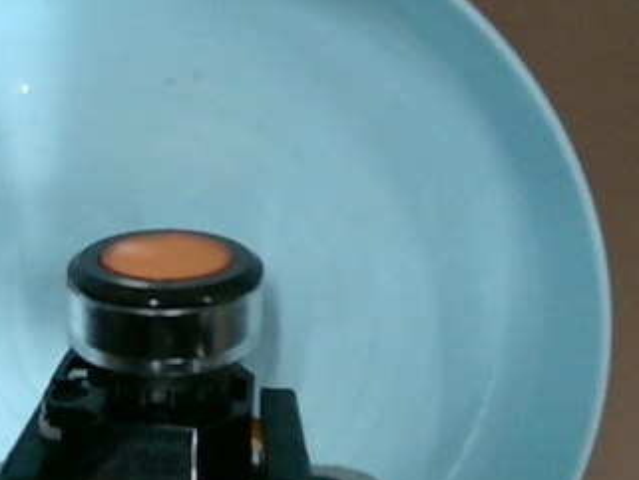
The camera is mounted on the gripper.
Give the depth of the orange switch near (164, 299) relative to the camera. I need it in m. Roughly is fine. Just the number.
0.12
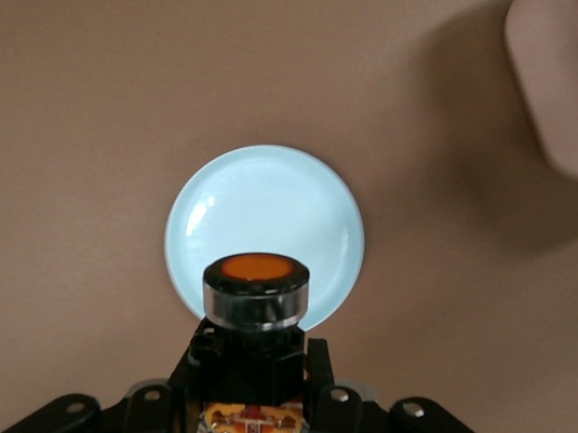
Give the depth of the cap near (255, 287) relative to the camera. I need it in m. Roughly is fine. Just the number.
0.12
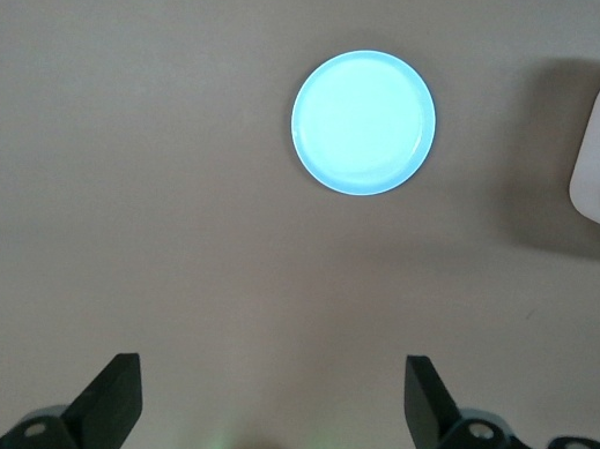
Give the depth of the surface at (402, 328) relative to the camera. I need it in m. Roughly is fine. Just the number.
0.66
